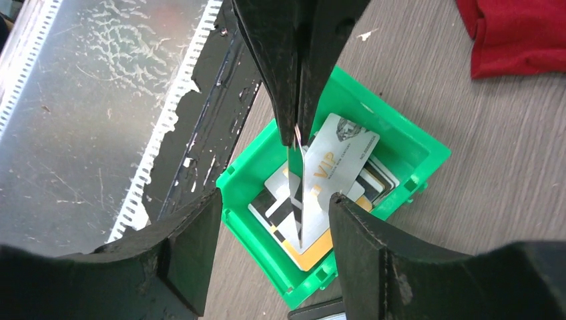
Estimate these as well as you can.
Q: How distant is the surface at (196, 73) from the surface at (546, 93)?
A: Roughly 14.5 in in a straight line.
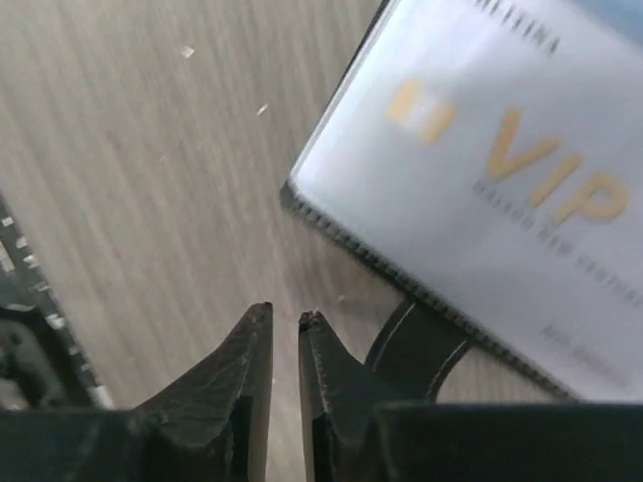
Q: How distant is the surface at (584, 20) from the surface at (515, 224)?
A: Roughly 1.5 in in a straight line.
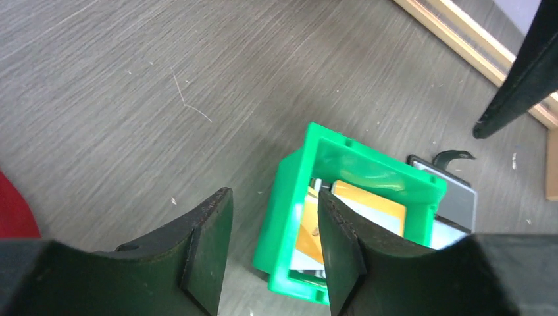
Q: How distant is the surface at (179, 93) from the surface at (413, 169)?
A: Roughly 8.5 in in a straight line.
